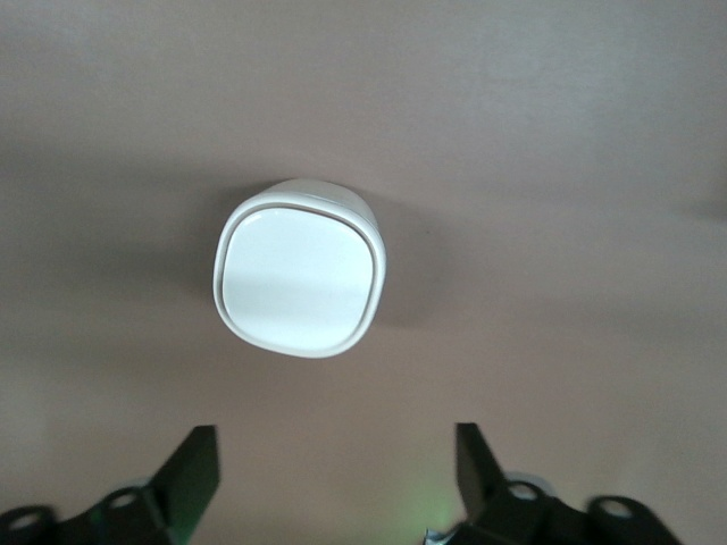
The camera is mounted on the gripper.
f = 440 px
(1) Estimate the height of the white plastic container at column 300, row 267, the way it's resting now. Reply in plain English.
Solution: I'd say 14.0 centimeters.
